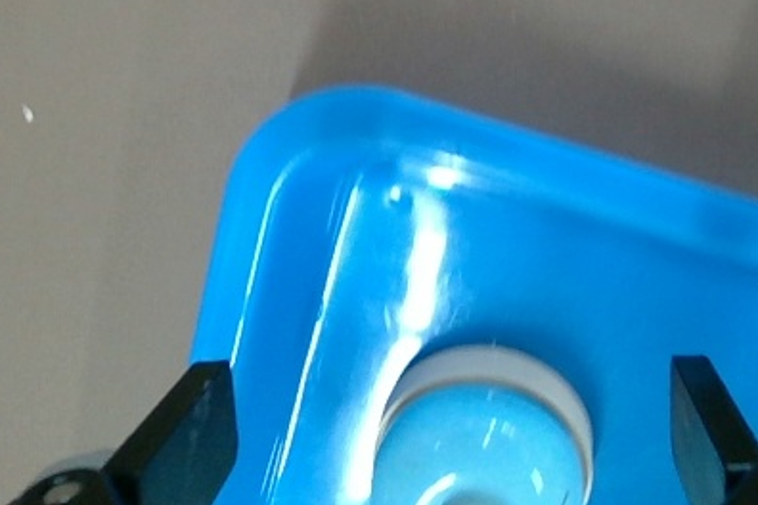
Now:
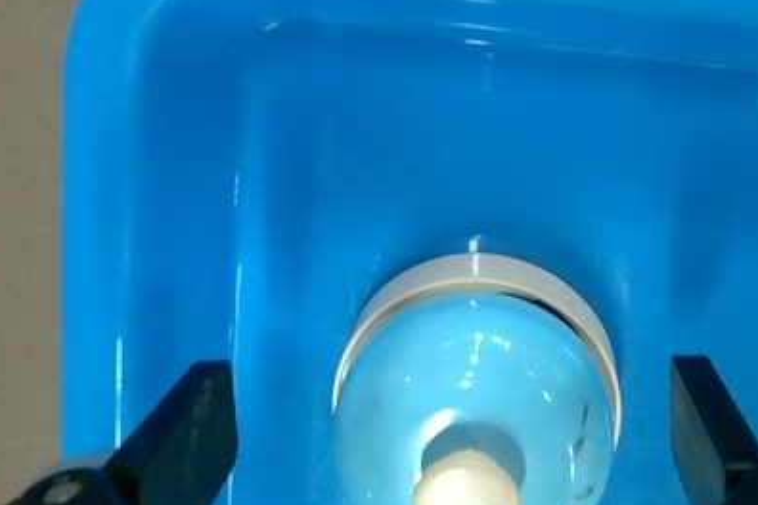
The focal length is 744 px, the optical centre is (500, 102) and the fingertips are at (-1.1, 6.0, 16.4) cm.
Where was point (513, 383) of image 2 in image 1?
[512, 464]
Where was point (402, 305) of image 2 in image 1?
[438, 384]
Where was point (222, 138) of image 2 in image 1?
[322, 239]
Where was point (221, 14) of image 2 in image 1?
[341, 160]
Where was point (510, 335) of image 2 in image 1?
[514, 425]
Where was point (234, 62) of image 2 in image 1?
[341, 194]
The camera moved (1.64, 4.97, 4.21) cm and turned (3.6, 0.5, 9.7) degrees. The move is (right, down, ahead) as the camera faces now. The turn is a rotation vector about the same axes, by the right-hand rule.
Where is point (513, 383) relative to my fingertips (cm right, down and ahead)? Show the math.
Match in image 1: (512, 464)
Lens distortion: small
With the camera's turn undone = (512, 464) rotated by (-3.6, -0.5, -9.7) degrees = (573, 516)
Disparity in y = 516 - 383 = 133 px
Pixels from centre = 516 - 102 = 414 px
Depth = (focal length × move down - pixels from centre × move ahead) / disparity = (744 × 4.97 - 414 × 4.21) / 133 = (3697.68 - 1742.94) / 133 = 1954.74 / 133 = 14.7 cm
Right of the camera = (x - centre x) × depth / focal length = (513 - 500) × 14.7 / 744 = 0.3 cm
Down from the camera = (y - centre y) × depth / focal length = (383 - 102) × 14.7 / 744 = 5.6 cm
Offset = (right, down, depth) - fingertips = (0.3, 5.6, 14.7) - (-1.1, 6.0, 16.4) = (1.4, -0.4, -1.7) cm
Is that point where the fingertips would close? yes
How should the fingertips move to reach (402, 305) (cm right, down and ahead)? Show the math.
Match in image 1: (438, 384)
Lens distortion: small
With the camera's turn undone = (438, 384) rotated by (-3.6, -0.5, -9.7) degrees = (483, 446)
Disparity in y = 446 - 305 = 141 px
Pixels from centre = 446 - 102 = 344 px
Depth = (focal length × move down - pixels from centre × move ahead) / disparity = (744 × 4.97 - 344 × 4.21) / 141 = (3697.68 - 1448.24) / 141 = 2249.44 / 141 = 16.0 cm
Right of the camera = (x - centre x) × depth / focal length = (402 - 500) × 16.0 / 744 = -2.1 cm
Down from the camera = (y - centre y) × depth / focal length = (305 - 102) × 16.0 / 744 = 4.4 cm
Offset = (right, down, depth) - fingertips = (-2.1, 4.4, 16.0) - (-1.1, 6.0, 16.4) = (-1.0, -1.6, -0.4) cm
Is that point where the fingertips would close? maybe
